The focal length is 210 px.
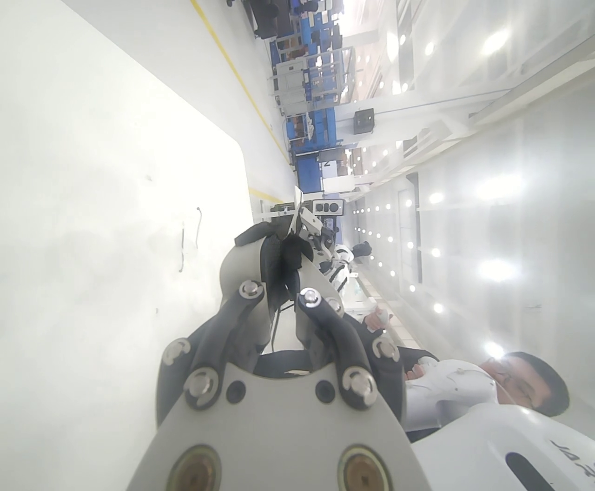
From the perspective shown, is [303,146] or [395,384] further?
[303,146]

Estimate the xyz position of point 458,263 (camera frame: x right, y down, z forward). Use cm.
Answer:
(364.4, 42.0, 439.5)

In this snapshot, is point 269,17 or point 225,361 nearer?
point 225,361

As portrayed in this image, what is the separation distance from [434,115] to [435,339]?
4.893 m

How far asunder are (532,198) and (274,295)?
194.10 inches

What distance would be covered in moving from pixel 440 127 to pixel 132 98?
5.572m

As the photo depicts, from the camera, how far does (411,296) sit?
5.702m

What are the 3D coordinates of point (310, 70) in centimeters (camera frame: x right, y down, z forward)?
(50.9, -359.2, 430.5)

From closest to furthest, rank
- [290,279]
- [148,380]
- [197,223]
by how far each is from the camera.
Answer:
[290,279], [148,380], [197,223]

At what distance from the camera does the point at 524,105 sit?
328.2cm

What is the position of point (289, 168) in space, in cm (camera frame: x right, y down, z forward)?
(9.4, -197.0, 536.8)

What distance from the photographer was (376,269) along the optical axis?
669.2cm

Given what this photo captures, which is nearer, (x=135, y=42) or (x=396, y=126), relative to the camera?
(x=135, y=42)

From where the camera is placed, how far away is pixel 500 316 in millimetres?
3642

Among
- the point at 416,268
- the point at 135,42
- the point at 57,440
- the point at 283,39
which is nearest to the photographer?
the point at 57,440

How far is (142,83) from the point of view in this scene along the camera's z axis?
1.126ft

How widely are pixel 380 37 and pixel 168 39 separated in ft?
18.031

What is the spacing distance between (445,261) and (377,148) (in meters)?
3.618

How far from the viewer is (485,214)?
12.651 ft

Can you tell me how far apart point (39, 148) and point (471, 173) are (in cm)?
565.2

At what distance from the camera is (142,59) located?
125.7cm

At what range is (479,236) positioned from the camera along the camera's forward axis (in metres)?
3.969

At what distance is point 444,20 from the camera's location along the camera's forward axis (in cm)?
394.4
